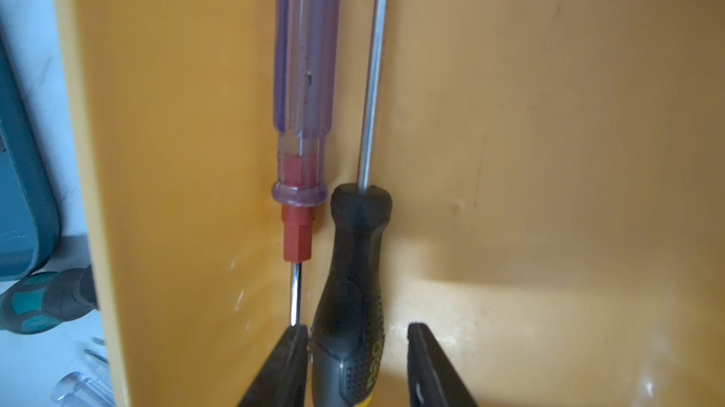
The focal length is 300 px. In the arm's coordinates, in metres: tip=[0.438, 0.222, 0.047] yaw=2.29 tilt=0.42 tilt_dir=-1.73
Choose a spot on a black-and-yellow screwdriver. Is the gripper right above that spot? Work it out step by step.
Black-and-yellow screwdriver: at (358, 274)
Spot straight below the gripper: (360, 334)
Gap right in the image ≈ -0.001 m
Gap up in the image ≈ 0.018 m
Image right, in the arm's axes = (cos(yaw), sin(yaw)) = (cos(2.29), sin(2.29)) = (-0.659, 0.752)
Image up, in the arm's axes = (-sin(yaw), cos(yaw)) = (-0.752, -0.659)
Move = gap right * image right + gap up * image up = -0.001 * (-0.659, 0.752) + 0.018 * (-0.752, -0.659) = (-0.013, -0.013) m
Target = tip + move = (0.438, 0.222) + (-0.013, -0.013) = (0.425, 0.209) m
Distance to move = sqrt((-0.013)^2 + (-0.013)^2) = 0.018 m
Lined up (within 0.02 m)? 0.018 < 0.02, so yes
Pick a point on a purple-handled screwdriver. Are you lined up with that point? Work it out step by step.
Purple-handled screwdriver: at (307, 45)
Spot straight below the gripper: (360, 334)
Gap right in the image ≈ -0.018 m
Gap up in the image ≈ 0.087 m
Image right, in the arm's axes = (cos(yaw), sin(yaw)) = (cos(2.29), sin(2.29)) = (-0.659, 0.752)
Image up, in the arm's axes = (-sin(yaw), cos(yaw)) = (-0.752, -0.659)
Move = gap right * image right + gap up * image up = -0.018 * (-0.659, 0.752) + 0.087 * (-0.752, -0.659) = (-0.054, -0.071) m
Target = tip + move = (0.438, 0.222) + (-0.054, -0.071) = (0.384, 0.151) m
Distance to move = sqrt((-0.054)^2 + (-0.071)^2) = 0.089 m
Lined up (within 0.02 m)? 0.089 >= 0.02, so no
